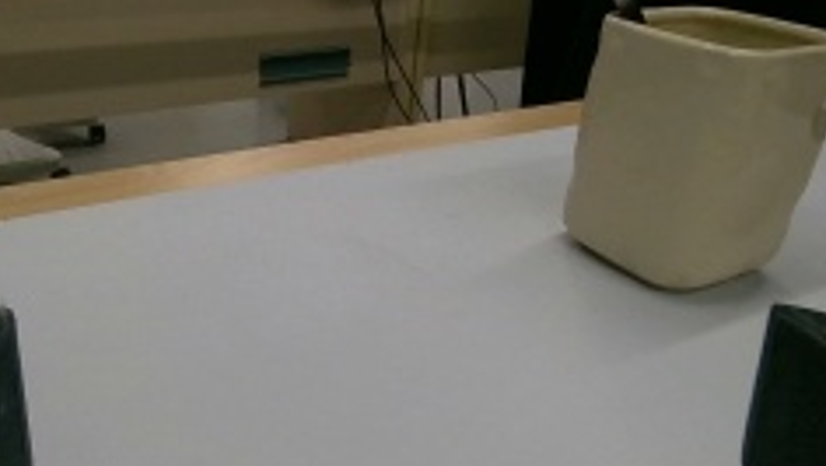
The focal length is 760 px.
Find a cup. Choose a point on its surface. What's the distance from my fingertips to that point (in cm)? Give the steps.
Where the fingertips would meet: pixel (370, 341), depth ≈ 11.4 cm
Cup: pixel (705, 141), depth ≈ 29.9 cm
Ahead = object depth - fingertip depth = 29.9 - 11.4 = 18.5 cm
Right of the fingertips ≈ 14.8 cm
Down from the fingertips ≈ -6.6 cm
Distance = √(ahead² + right² + down²) = √(18.5² + 14.8² + (-6.6)²) = 24.6 cm
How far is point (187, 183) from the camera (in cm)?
47.7
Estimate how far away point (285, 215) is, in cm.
40.1
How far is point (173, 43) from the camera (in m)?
1.449
